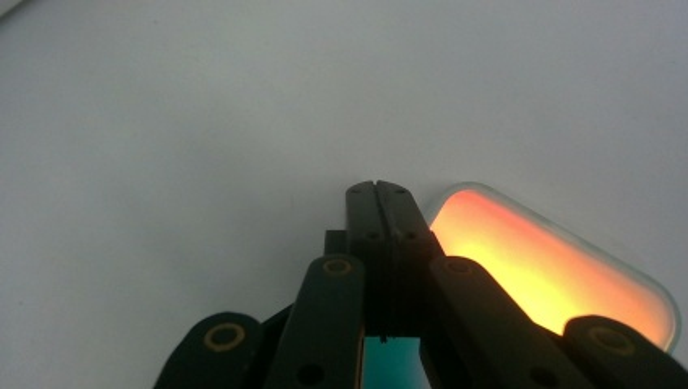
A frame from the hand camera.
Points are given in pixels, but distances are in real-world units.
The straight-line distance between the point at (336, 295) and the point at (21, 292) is 5 inches.
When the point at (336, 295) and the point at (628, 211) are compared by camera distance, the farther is the point at (628, 211).
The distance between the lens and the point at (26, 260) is 5 inches.
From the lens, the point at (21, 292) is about 5 inches away.
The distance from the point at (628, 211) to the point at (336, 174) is 4 inches.
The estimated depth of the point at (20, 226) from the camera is 5 inches.
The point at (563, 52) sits 5 inches from the camera.
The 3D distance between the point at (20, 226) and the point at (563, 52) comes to 8 inches.
